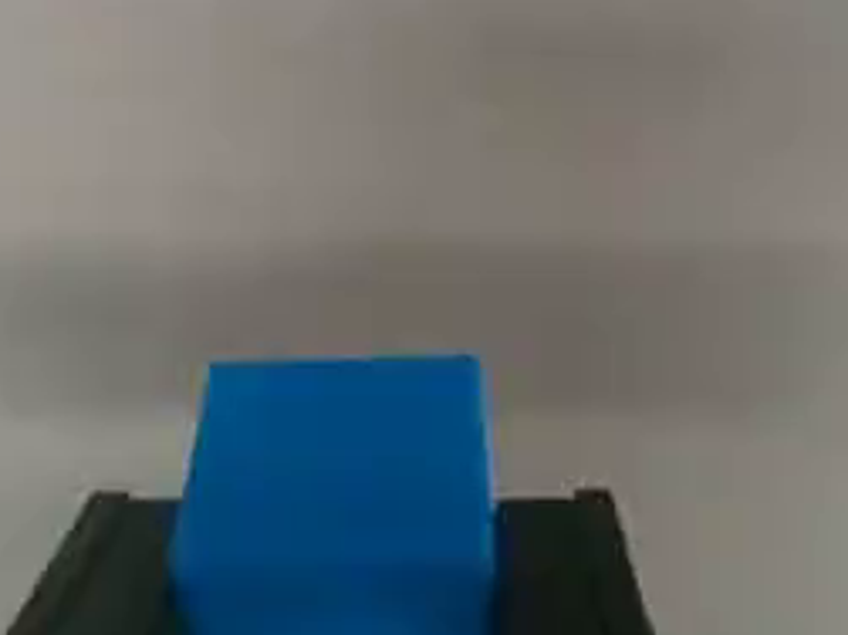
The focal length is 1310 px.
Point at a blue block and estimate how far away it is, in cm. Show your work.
Location: (332, 545)
Endpoints: (173, 565), (491, 565)
Apparent size = 491 − 173 = 318 px
Actual size ≈ 3.0 cm
Distance = focal length × actual size / apparent size = 1310 × 3.0 / 318 = 12.4 cm
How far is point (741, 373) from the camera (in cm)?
23.3
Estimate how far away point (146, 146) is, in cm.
21.7
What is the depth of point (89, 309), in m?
0.230
